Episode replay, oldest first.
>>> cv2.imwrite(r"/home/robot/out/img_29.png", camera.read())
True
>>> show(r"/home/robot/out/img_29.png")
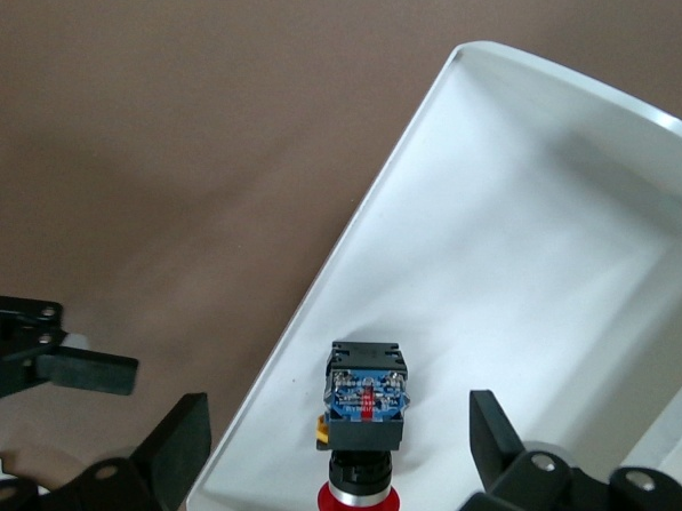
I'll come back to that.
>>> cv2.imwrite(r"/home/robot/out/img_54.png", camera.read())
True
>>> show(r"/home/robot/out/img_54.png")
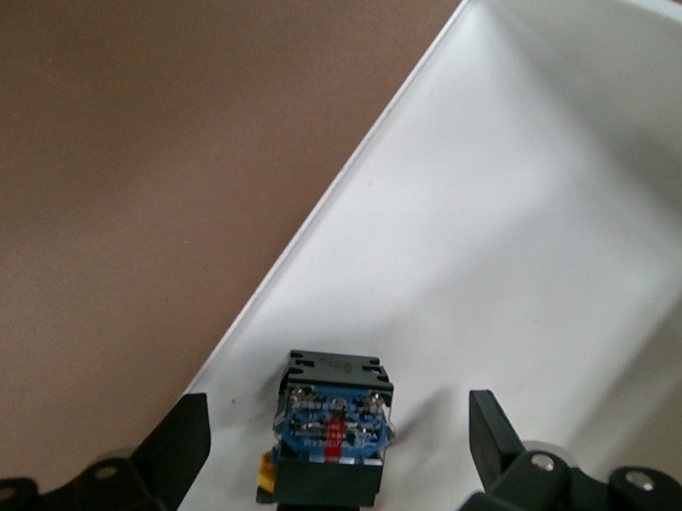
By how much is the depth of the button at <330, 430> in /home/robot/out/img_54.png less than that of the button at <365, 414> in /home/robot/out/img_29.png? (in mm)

54 millimetres

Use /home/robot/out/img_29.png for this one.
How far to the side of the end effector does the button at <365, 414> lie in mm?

right: 10 millimetres

